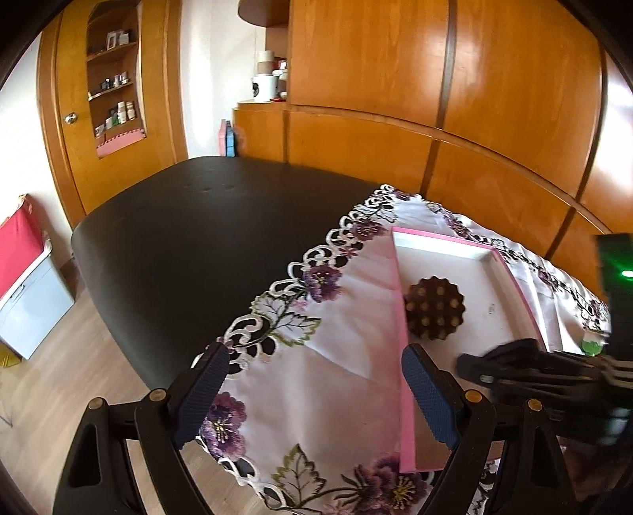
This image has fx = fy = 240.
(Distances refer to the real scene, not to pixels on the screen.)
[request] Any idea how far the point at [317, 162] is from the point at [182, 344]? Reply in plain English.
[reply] They're about 0.553 m apart.
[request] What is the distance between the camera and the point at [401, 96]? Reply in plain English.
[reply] Somewhere near 0.392 m.
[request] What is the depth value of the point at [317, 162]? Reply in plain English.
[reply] About 0.598 m from the camera.
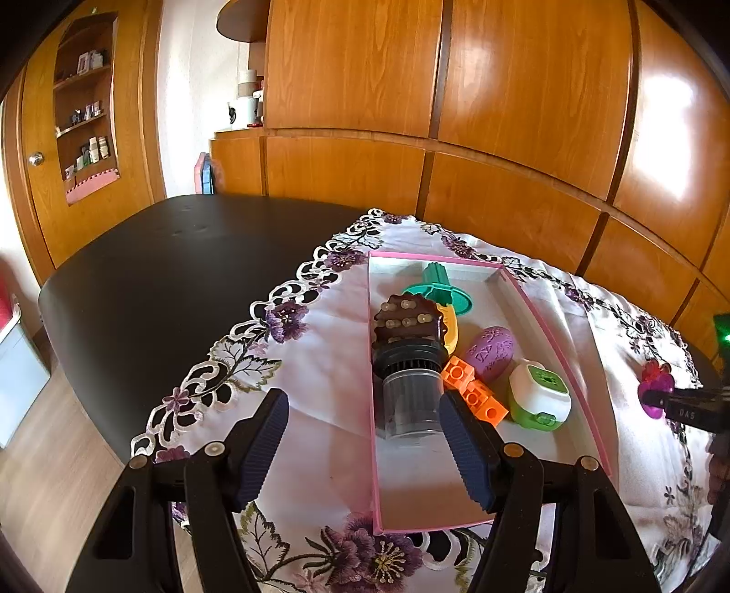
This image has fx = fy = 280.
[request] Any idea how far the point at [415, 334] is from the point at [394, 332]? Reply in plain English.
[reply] They're about 0.017 m apart.
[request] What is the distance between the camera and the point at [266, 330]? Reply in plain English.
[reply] Somewhere near 0.268 m.
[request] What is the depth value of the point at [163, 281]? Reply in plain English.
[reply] About 0.330 m from the camera.
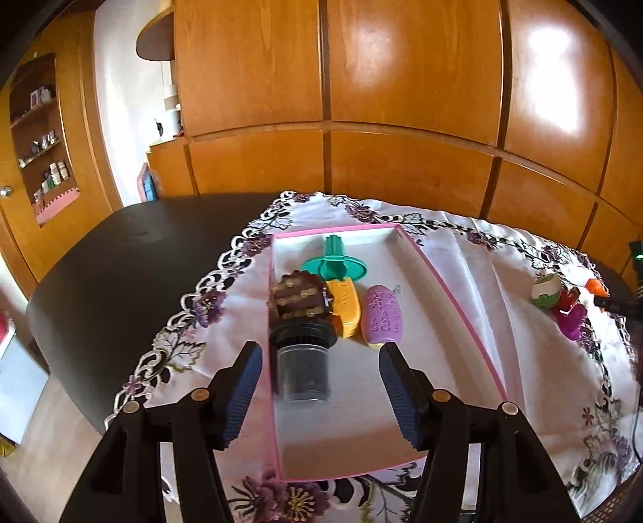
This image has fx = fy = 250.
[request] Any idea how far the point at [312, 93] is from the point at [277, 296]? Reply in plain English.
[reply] They're about 0.437 m apart.
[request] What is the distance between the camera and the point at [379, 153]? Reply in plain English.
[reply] Somewhere near 0.463 m.
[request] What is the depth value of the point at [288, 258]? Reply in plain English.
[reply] About 0.338 m from the camera.
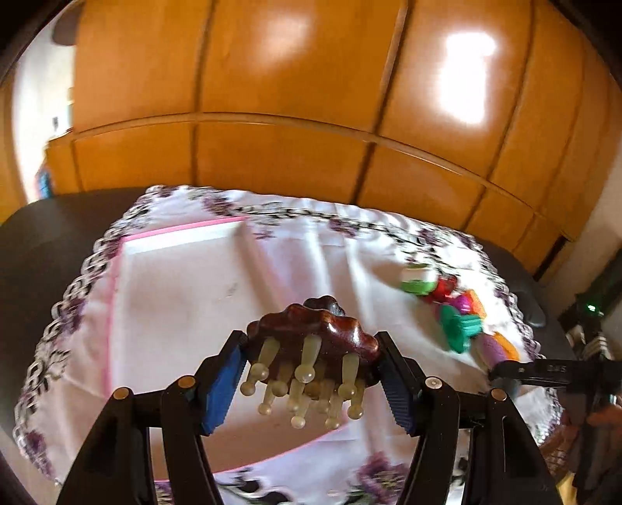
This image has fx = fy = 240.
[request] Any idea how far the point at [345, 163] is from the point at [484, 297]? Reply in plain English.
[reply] They're about 0.411 m apart.
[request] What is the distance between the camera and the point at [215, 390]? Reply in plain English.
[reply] Somewhere near 0.069 m.
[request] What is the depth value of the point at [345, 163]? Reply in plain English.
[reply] About 0.488 m from the camera.
